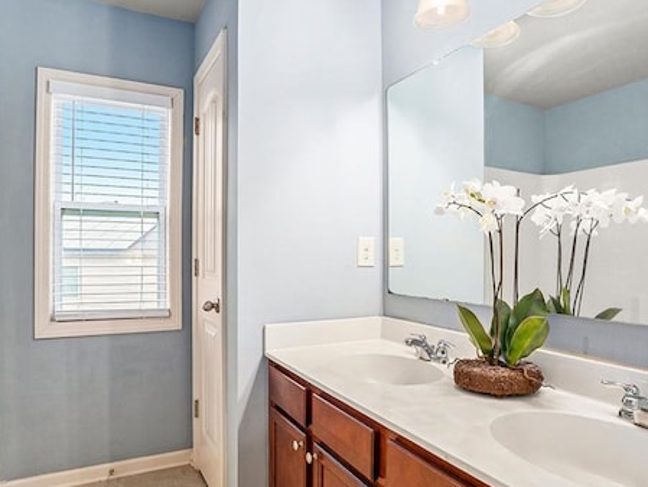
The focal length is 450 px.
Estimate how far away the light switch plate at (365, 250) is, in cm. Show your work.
Opposite edges: (366, 236), (365, 267)
Physical span ≈ 14.1 cm
Span in pixels = √((366 − 365)² + (267 − 236)²) = 31 px
Depth = focal length × physical span / span in pixels = 450 × 14.1 / 31 = 204.7 cm
